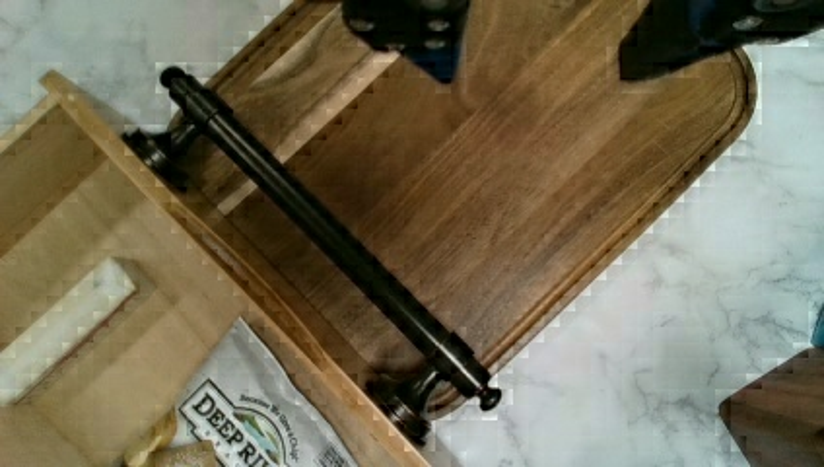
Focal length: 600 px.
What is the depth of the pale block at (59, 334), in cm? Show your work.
True size ≈ 3.0 cm
Edges: (42, 315), (73, 350)
Apparent size = √((73 − 42)² + (350 − 315)²) = 47 px
Distance from the camera = focal length × true size / apparent size = 600 × 3.0 / 47 = 38.3 cm
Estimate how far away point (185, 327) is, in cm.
43.0
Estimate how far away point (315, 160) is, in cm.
46.1
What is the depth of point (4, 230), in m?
0.43
